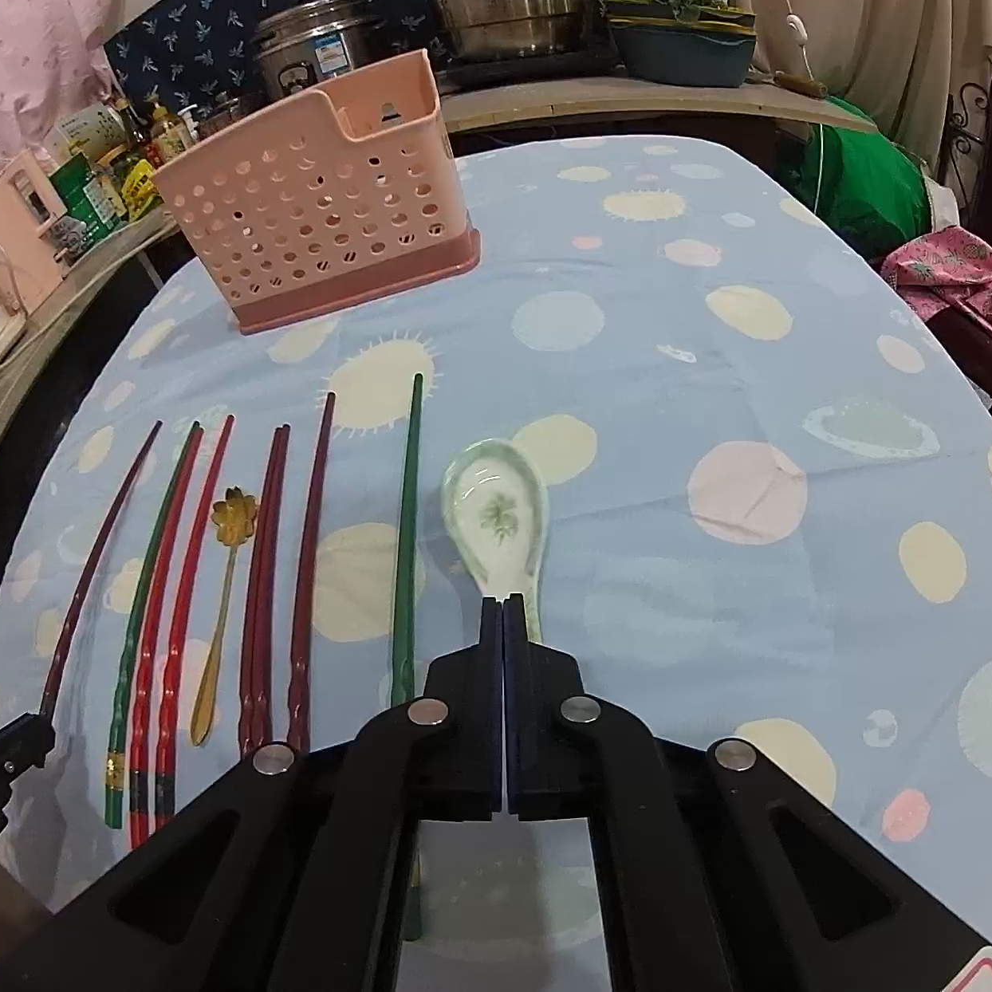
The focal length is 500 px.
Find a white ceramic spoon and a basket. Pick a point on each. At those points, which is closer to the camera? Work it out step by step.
White ceramic spoon: at (493, 490), depth ≈ 18.8 cm
Basket: at (329, 202), depth ≈ 24.7 cm
Depths: 18.8 < 24.7
Closer: white ceramic spoon
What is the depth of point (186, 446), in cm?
25.8
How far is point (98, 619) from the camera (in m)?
0.20
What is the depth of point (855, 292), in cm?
22.8
